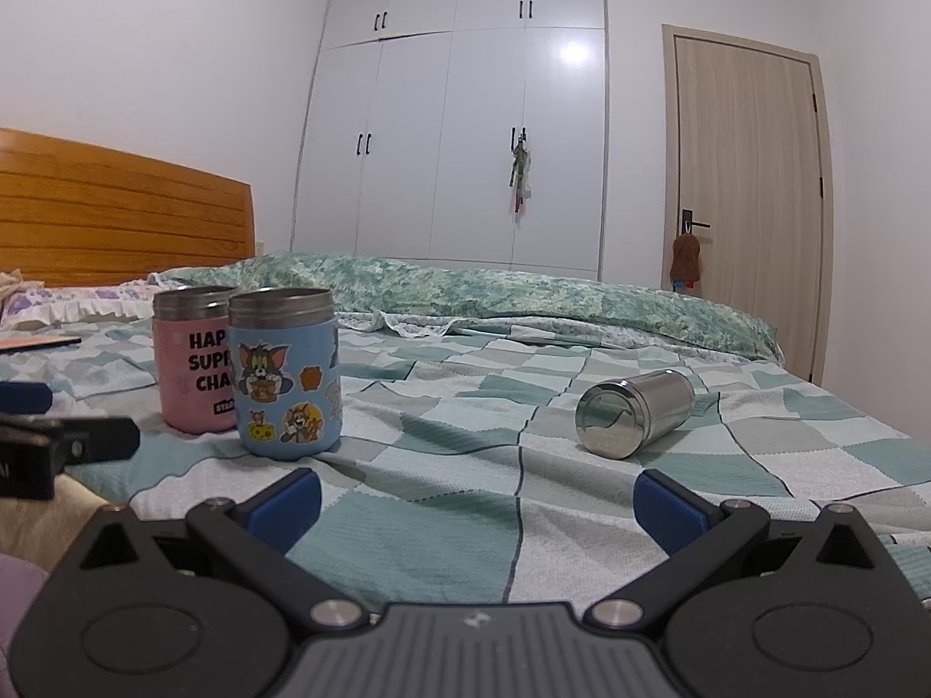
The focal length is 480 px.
| the shiny steel cup at 633,413 breadth (cm) | 6 |
| proximity winner the wooden headboard at 92,203 vs the shiny steel cup at 633,413 | shiny steel cup |
| the rolled green quilt at 510,293 distance from viewpoint (cm) | 118 |
| dist the green-and-white checked bedspread at 478,410 to the shiny steel cup at 633,413 (cm) | 17 |
| the green-and-white checked bedspread at 478,410 distance from lens (cm) | 48 |
